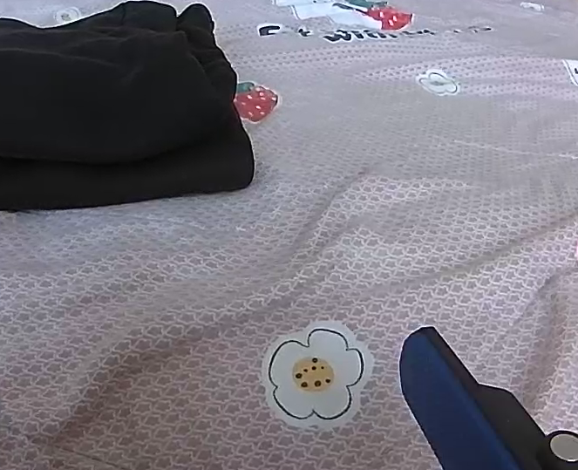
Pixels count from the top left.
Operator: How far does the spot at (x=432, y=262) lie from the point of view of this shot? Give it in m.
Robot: The depth is 0.198 meters.
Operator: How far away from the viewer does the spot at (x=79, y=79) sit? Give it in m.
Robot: It's roughly 0.228 meters from the lens.
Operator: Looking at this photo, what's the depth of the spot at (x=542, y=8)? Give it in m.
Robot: Maybe 0.623 meters.
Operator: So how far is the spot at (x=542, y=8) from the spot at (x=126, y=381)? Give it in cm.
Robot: 70.5 centimeters
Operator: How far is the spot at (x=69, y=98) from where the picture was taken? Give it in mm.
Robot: Somewhere near 222 millimeters.
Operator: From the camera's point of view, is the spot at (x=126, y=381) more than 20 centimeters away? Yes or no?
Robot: No
